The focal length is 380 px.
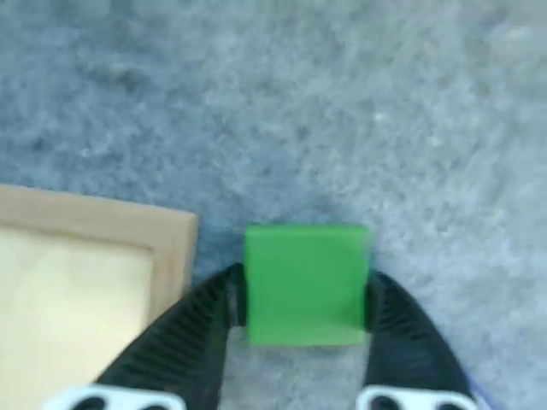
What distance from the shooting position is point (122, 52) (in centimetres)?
11.2

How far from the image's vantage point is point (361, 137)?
0.114m

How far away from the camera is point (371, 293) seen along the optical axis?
0.351ft

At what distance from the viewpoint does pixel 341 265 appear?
0.350 feet

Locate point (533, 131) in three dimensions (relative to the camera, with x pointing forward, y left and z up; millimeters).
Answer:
(113, -73, 22)

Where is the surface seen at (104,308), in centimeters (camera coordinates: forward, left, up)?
(12.0, 5.6, -3.2)

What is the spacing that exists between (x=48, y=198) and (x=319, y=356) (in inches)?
3.68

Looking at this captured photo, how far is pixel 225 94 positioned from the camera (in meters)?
0.113

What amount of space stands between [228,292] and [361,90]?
0.227ft

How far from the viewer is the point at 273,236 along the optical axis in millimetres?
106

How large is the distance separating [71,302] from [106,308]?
0.011m

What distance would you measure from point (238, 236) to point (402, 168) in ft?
0.177

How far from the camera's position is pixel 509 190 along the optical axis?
0.116 metres

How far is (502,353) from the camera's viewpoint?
12.3 cm

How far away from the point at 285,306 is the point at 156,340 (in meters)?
0.036

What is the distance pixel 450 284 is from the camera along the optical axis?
12.0 centimetres

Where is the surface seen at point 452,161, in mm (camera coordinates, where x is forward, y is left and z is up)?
(115, -50, 13)

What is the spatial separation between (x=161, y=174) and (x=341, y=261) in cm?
5.9
